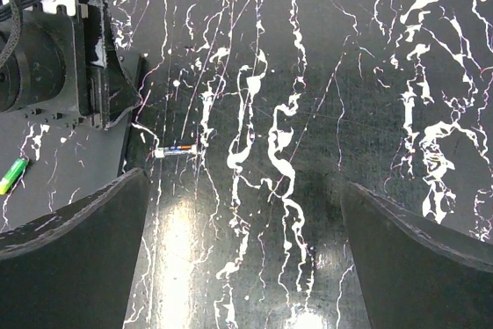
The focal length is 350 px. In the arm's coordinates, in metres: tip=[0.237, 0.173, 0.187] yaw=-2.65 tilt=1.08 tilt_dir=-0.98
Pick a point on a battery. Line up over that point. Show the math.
Battery: at (18, 168)
Where the gripper would land: (283, 207)
Error right in the image ≈ -0.275 m
Error up in the image ≈ 0.043 m
Image right, in the arm's axes = (cos(yaw), sin(yaw)) = (cos(-2.65), sin(-2.65)) = (-0.882, -0.472)
Image up, in the arm's axes = (-sin(yaw), cos(yaw)) = (0.472, -0.882)
Move = error right * image right + error up * image up = -0.275 * (-0.882, -0.472) + 0.043 * (0.472, -0.882) = (0.263, 0.092) m
Goal = tip + move = (0.237, 0.173) + (0.263, 0.092) = (0.500, 0.265) m
Distance to move = sqrt(0.263^2 + 0.092^2) = 0.279 m
Lined up before the move (within 0.02 m)? 0.279 >= 0.02, so no
